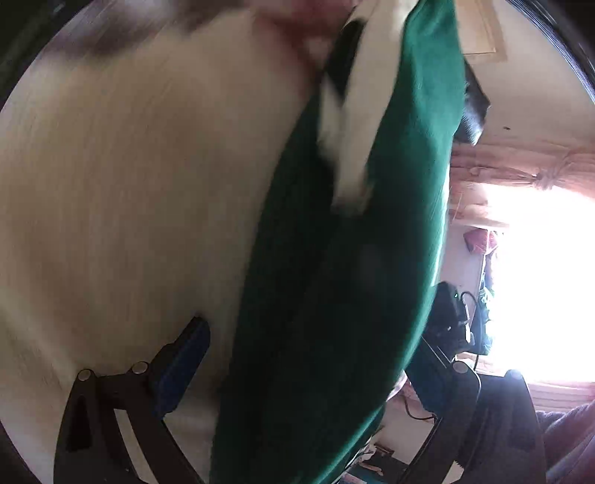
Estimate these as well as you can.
Q: I want to know how far pixel (196,115) is from pixel (483,165).
[a] 27.5 inches
[b] 58.7 inches
A: [b]
Q: Distance, pixel (144,315) to pixel (477,168)?
[a] 61.0 inches
[b] 21.8 inches
[c] 43.3 inches
[d] 30.7 inches
A: [a]
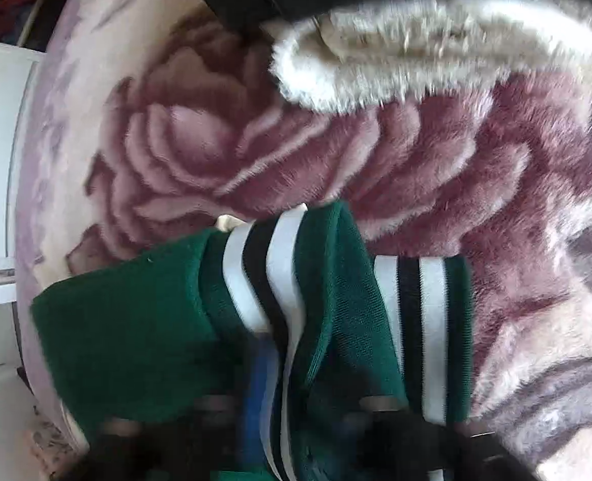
Q: I want to know how far pixel (254,42) is from pixel (384,154).
[a] 4.1 inches
[b] 2.5 inches
[c] 6.8 inches
A: [c]
Q: Distance, pixel (258,199) to pixel (348,59)?
[a] 2.4 inches
[b] 5.2 inches
[c] 11.3 inches
[d] 24.8 inches
A: [b]
